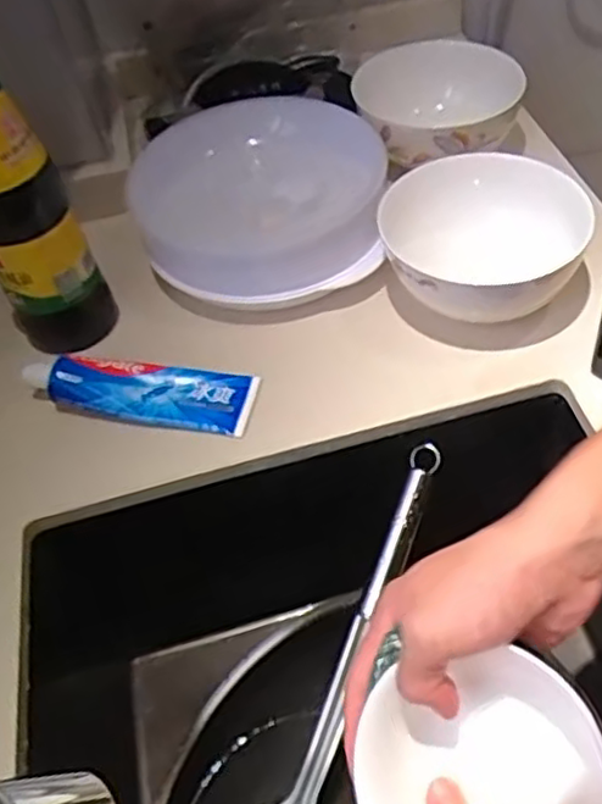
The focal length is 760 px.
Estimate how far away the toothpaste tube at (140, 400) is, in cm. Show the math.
Edge pixels: (22, 376), (252, 405)
Actual size ≈ 16.6 cm
Apparent size = √((252 − 22)² + (405 − 376)²) = 232 px
Depth = focal length × actual size / apparent size = 760 × 16.6 / 232 = 54.4 cm
